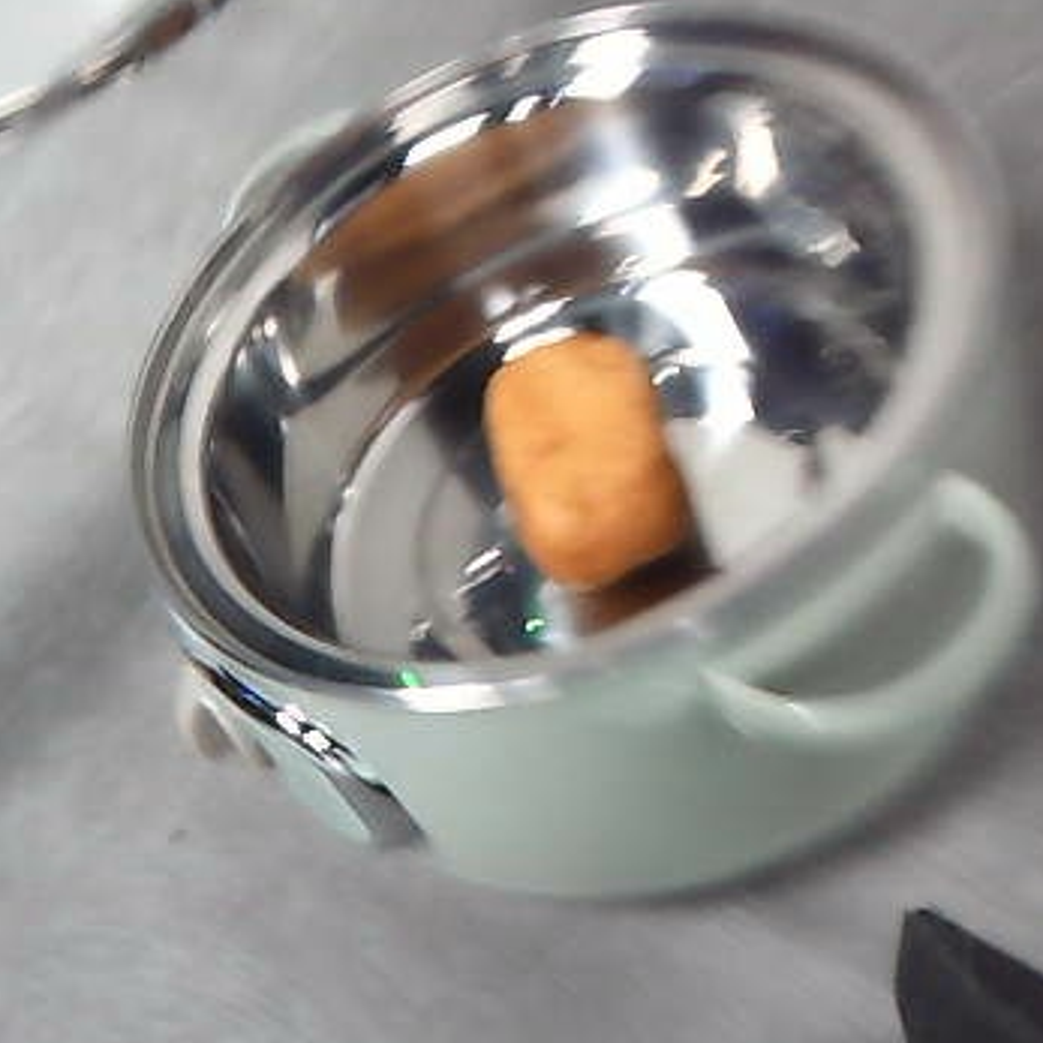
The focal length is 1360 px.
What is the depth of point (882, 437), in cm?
29.4
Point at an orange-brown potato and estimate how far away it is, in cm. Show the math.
Pixel: (593, 485)
Edges: (546, 348), (625, 572)
Apparent size = sqrt((625 - 546)^2 + (572 - 348)^2) = 238 px
Real size ≈ 7.1 cm
Depth = focal length * real size / apparent size = 1360 * 7.1 / 238 = 40.6 cm
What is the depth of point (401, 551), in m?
0.45
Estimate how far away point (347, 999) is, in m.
0.42
